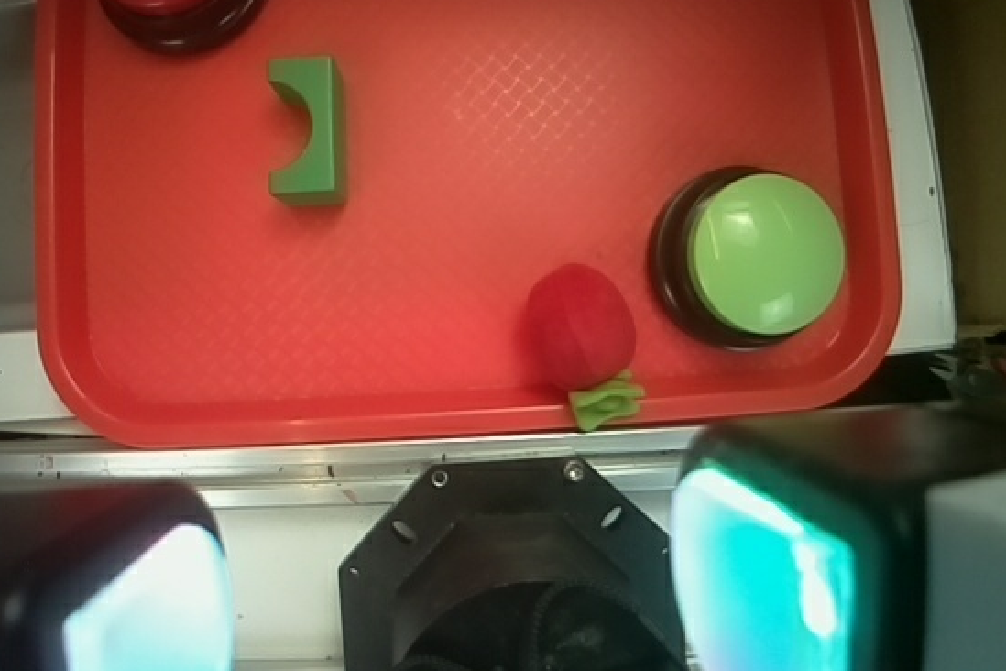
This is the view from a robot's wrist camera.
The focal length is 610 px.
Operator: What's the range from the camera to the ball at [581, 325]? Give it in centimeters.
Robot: 25.0 cm
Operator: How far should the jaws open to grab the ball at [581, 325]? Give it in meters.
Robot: 0.045 m
